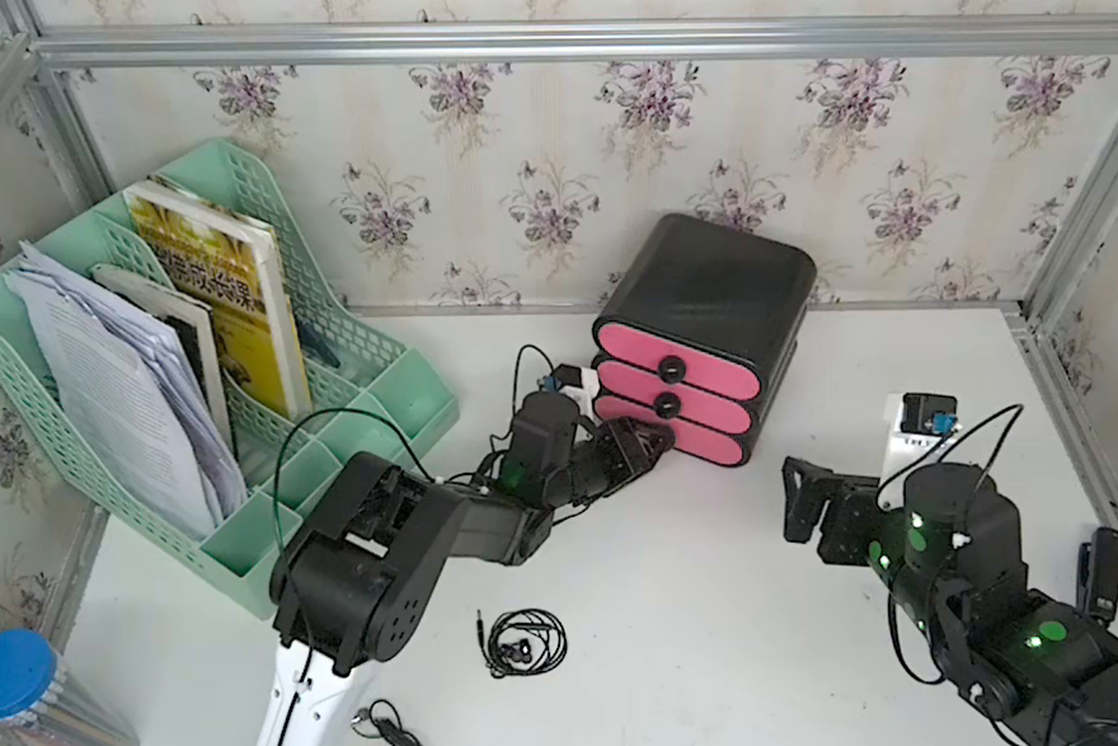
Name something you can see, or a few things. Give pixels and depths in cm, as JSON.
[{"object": "pink top drawer", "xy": [738, 376], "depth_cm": 94.5}, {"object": "dark thin book", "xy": [192, 320], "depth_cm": 92.9}, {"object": "black earphones", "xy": [379, 718], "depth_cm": 87.9}, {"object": "small black clip device", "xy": [1108, 545], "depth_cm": 96.1}, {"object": "yellow book", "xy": [233, 264], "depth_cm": 94.0}, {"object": "white paper stack", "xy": [142, 418], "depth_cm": 87.4}]
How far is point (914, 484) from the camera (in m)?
0.608
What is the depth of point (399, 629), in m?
0.625
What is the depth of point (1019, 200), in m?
1.149
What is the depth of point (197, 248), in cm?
95.1
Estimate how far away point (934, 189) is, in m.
1.148
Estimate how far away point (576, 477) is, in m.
0.939
